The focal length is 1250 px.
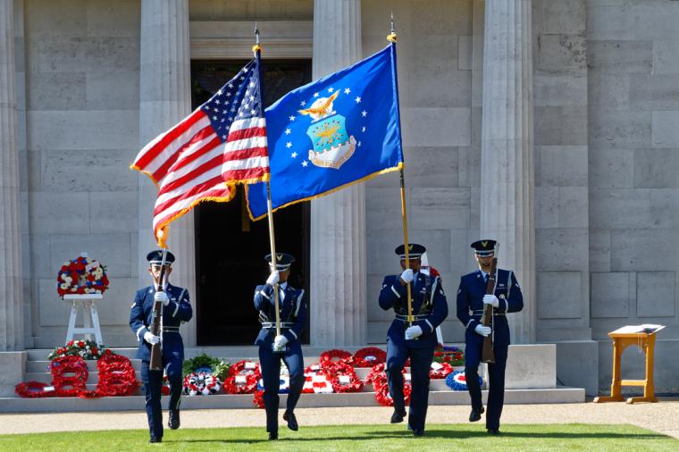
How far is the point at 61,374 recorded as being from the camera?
21.8 meters

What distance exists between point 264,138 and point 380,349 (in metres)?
7.67

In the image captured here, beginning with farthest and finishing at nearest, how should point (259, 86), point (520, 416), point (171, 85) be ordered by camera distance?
point (171, 85) → point (520, 416) → point (259, 86)

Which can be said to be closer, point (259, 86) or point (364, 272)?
point (259, 86)

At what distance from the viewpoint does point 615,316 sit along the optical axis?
2628 cm

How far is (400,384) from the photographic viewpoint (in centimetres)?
1661

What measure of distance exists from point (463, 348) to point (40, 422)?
27.1ft

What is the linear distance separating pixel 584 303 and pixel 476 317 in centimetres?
958

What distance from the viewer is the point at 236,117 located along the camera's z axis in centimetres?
1664

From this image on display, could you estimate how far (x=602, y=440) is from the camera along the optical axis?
15672 mm

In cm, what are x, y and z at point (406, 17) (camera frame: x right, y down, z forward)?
(139, -434, 2598)

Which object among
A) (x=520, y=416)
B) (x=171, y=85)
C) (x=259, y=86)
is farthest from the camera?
(x=171, y=85)

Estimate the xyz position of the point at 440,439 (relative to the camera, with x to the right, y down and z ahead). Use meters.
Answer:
(1.25, 2.67, 15.56)

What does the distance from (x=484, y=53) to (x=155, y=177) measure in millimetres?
9723

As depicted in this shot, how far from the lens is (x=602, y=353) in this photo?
25875 mm

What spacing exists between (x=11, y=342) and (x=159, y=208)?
8.40 m

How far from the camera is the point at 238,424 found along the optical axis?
18.6 meters

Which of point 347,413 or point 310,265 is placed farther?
point 310,265

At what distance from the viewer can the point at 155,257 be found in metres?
16.5

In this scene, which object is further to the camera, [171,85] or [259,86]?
[171,85]

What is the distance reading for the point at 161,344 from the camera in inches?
639

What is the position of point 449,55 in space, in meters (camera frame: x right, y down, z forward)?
(2.30, -3.55, 26.00)

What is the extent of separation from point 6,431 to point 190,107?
8024mm
